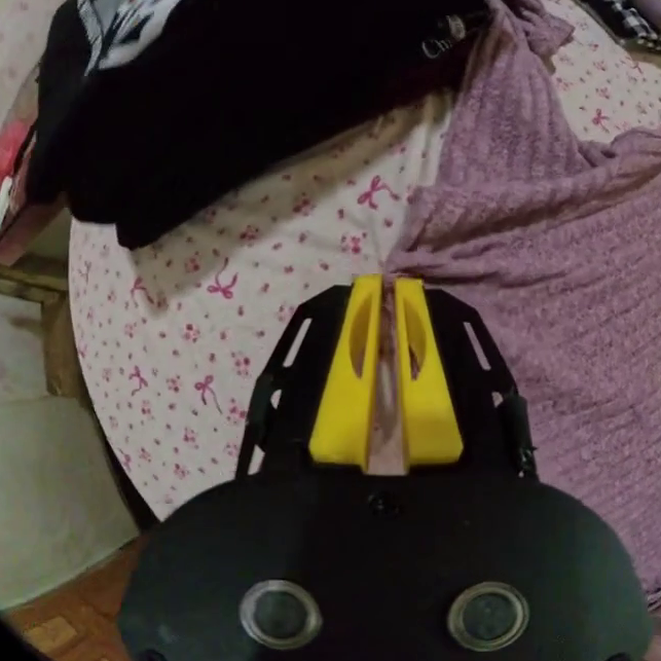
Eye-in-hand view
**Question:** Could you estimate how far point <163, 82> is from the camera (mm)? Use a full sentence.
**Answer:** The distance from the camera to point <163, 82> is 102 millimeters.

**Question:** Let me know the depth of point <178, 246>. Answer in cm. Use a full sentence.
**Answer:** The distance from the camera to point <178, 246> is 23.4 centimeters.

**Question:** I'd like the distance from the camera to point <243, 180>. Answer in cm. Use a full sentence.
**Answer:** The estimated depth of point <243, 180> from the camera is 20.8 centimeters.

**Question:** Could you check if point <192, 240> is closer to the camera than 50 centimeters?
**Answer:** yep

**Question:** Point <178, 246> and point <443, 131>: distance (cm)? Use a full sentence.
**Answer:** The segment joining point <178, 246> and point <443, 131> has a length of 24.0 centimeters.

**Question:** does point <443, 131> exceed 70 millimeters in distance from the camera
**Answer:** yep

